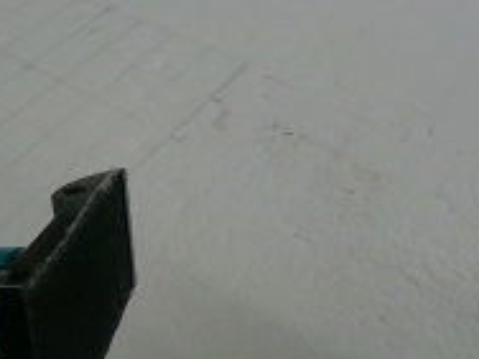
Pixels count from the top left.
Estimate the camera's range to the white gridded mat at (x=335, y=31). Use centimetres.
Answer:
Looks like 23.4cm.
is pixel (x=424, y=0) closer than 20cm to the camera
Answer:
No.
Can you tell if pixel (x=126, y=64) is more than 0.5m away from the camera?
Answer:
No.
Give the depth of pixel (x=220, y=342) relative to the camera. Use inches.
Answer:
5.8in or so.
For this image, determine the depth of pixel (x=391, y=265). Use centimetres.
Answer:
15.8cm.
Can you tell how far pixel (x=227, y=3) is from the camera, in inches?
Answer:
That's 10.0in.
